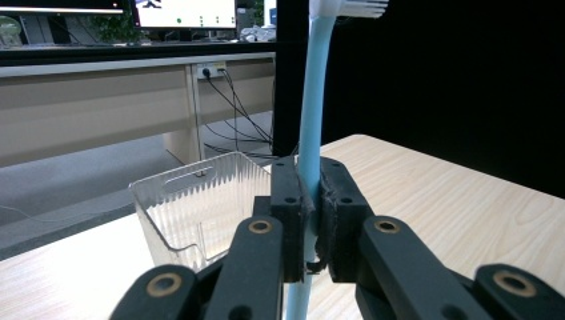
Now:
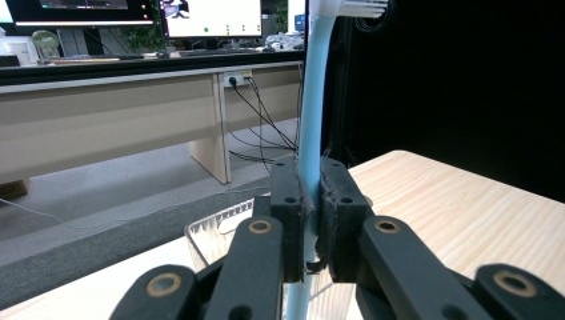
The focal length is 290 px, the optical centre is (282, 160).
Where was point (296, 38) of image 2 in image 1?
[271, 31]
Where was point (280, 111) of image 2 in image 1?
[255, 103]
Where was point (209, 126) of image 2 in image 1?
[183, 117]
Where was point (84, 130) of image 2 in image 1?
[50, 120]
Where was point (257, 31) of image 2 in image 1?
[232, 23]
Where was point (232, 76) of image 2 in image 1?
[206, 68]
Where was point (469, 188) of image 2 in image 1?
[417, 166]
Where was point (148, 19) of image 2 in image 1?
[118, 8]
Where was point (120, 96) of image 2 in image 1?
[89, 86]
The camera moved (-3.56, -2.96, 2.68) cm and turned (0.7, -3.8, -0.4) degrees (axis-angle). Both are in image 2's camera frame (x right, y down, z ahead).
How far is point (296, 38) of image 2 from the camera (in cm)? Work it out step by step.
In image 1: (271, 31)
Lens distortion: small
Without the rotation = (271, 31) rotated by (-0.7, 3.8, 0.4) degrees = (291, 35)
Shift in x = 291 - 296 = -5 px, too small to triangulate
Depth ~ 194.0 cm
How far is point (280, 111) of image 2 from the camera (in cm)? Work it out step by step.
In image 1: (255, 103)
Lens distortion: small
Without the rotation = (255, 103) rotated by (-0.7, 3.8, 0.4) degrees = (275, 107)
Shift in x = 275 - 280 = -5 px, too small to triangulate
Depth ~ 178.7 cm
